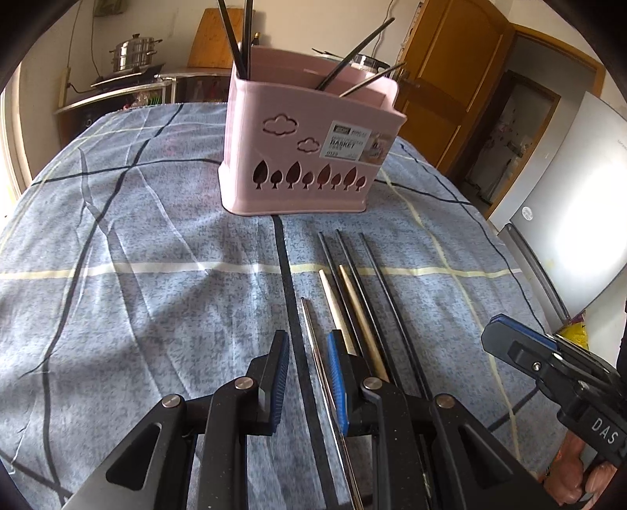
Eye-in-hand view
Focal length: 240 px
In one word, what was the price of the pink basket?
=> Unknown
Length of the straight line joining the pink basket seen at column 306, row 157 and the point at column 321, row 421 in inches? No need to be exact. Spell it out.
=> seven inches
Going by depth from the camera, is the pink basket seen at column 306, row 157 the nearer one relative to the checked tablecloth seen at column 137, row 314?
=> no
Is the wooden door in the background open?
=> Yes, it's open.
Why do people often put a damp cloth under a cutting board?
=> To stop it slipping.
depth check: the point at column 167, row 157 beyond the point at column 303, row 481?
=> yes
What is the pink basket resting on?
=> The pink basket is on the table covered with a blue-grey cloth.
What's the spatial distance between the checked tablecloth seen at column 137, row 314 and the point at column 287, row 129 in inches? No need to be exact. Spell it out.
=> six inches
